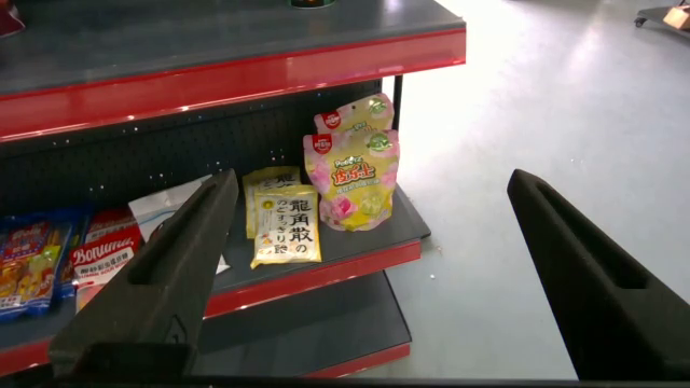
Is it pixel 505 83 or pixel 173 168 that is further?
pixel 505 83

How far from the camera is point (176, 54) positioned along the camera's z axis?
0.36 metres

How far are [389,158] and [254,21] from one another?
0.33 metres

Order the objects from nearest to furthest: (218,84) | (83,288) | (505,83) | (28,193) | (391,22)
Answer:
(218,84), (391,22), (83,288), (28,193), (505,83)

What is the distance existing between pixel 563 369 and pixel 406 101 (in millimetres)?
1513

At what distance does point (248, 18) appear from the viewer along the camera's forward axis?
1.411 feet

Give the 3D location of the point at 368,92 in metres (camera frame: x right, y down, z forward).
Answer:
(0.051, -0.233, 0.810)

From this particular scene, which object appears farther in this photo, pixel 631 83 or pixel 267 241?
pixel 631 83

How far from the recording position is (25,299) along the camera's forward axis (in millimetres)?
607

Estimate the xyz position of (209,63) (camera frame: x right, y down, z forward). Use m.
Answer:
(-0.133, -0.129, 0.346)

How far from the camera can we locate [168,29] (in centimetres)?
41.7

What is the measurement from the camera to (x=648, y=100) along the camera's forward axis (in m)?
2.14

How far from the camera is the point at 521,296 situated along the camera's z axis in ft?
4.26

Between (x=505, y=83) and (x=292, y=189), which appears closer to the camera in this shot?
(x=292, y=189)

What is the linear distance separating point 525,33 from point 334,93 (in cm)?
254.8

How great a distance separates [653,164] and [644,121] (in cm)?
37.2

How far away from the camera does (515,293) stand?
1.30 meters

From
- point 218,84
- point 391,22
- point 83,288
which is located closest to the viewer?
point 218,84

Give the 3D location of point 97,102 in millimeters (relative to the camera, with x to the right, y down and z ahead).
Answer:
(-234, -86, 332)

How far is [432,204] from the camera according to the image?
5.278ft

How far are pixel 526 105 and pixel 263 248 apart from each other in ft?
6.50

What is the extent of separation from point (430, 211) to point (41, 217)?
1.32 m

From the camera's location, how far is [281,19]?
0.42 metres
